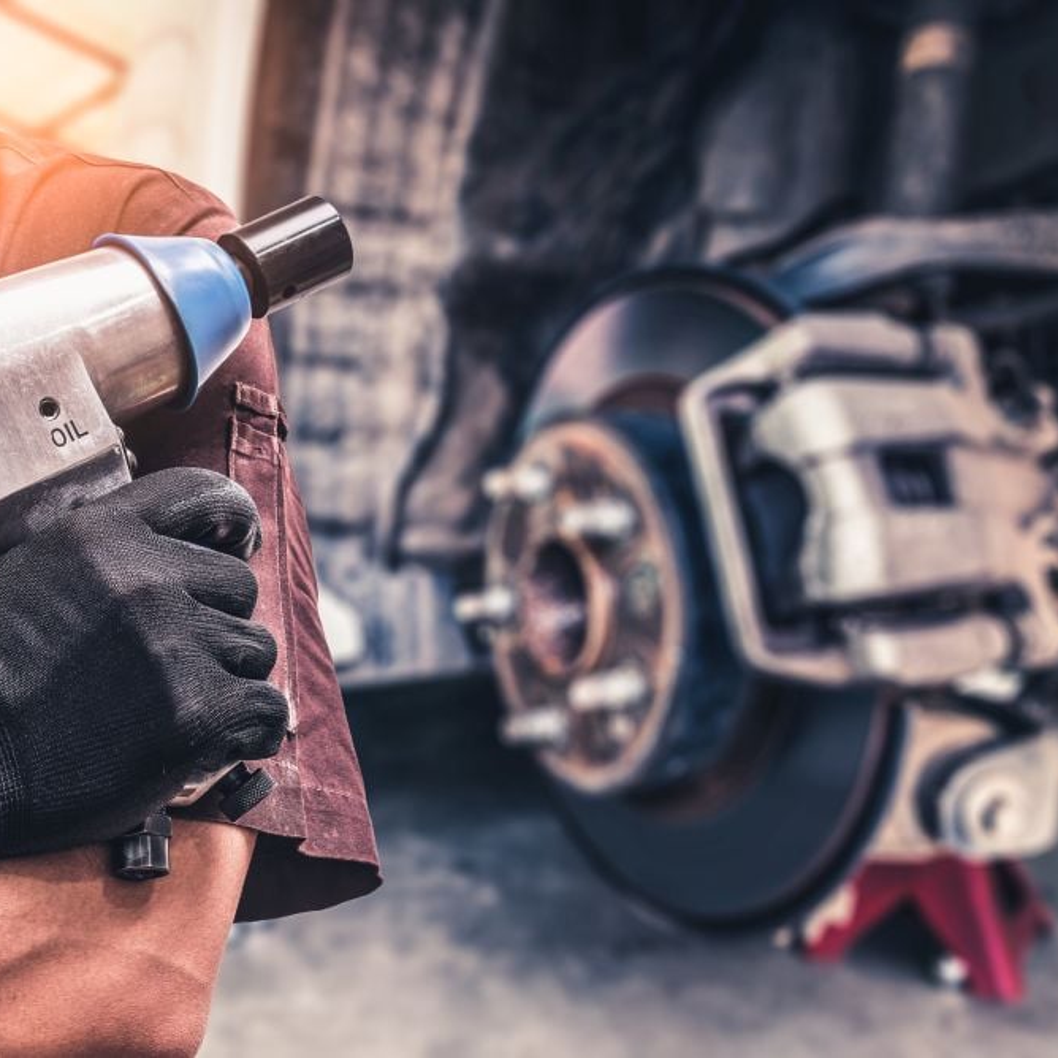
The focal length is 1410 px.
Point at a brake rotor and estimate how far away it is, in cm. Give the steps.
Position in the image: (658, 639)
Endpoints: (582, 315), (748, 928)
Size in pixels = sqrt((748 - 582)^2 + (928 - 315)^2) = 635 px
Physical size ≈ 30.6 cm
Distance = focal length * physical size / size in pixels = 1410 * 30.6 / 635 = 67.9 cm
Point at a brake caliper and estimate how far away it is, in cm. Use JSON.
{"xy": [897, 506], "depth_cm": 56.8}
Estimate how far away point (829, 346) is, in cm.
58.7
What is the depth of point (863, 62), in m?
0.78
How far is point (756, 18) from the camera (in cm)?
81.5
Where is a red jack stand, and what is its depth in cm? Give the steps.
Position in the image: (954, 916)
Endpoints: (852, 903), (1049, 932)
Size in pixels = sqrt((1049 - 852)^2 + (932 - 903)^2) = 199 px
Physical size ≈ 10.0 cm
Distance = focal length * physical size / size in pixels = 1410 * 10.0 / 199 = 70.9 cm
